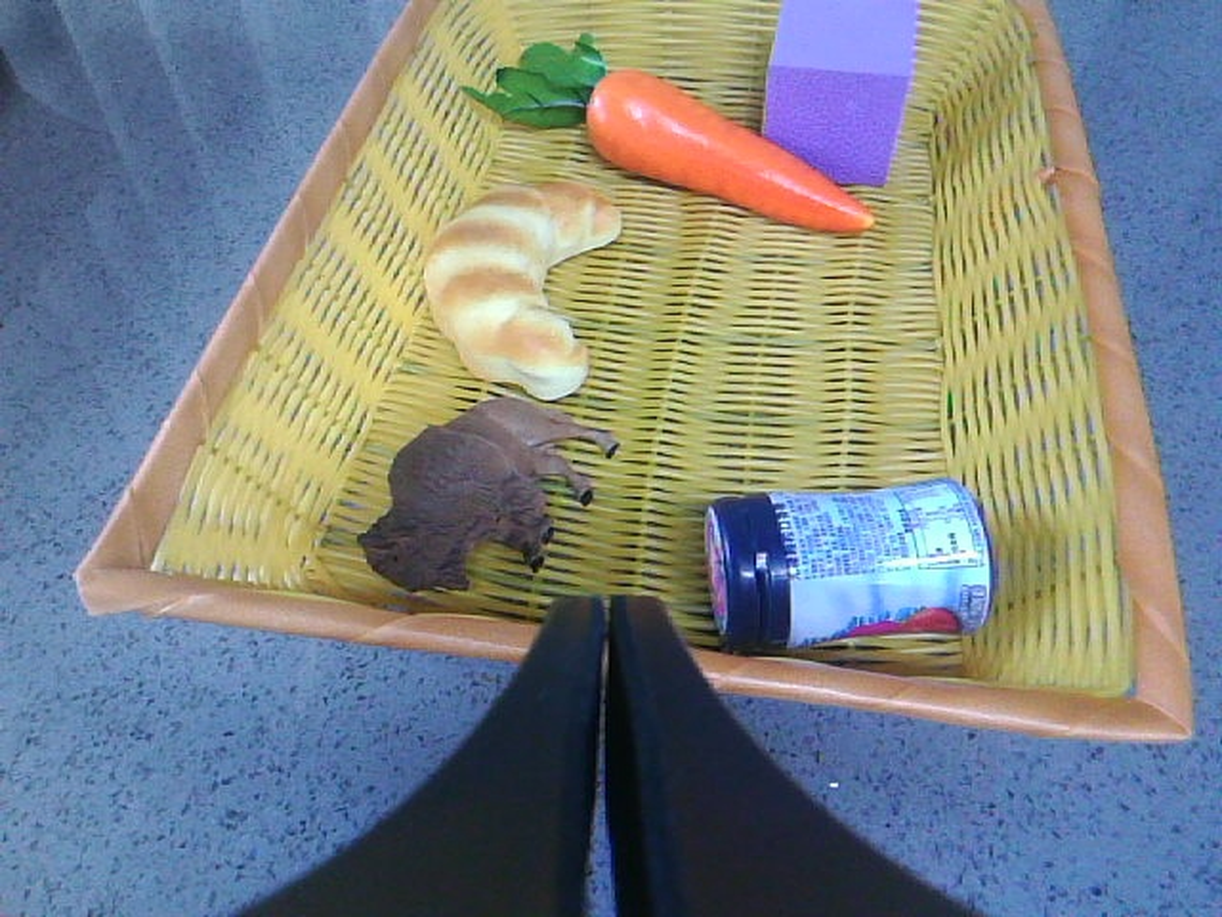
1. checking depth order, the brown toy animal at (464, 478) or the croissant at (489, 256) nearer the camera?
brown toy animal
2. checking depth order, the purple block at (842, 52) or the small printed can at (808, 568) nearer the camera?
small printed can
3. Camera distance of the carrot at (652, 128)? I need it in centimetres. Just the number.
42.7
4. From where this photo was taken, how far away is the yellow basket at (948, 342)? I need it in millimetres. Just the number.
382
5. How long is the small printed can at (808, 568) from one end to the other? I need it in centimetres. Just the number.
8.2
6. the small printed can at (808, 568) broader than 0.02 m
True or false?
True.
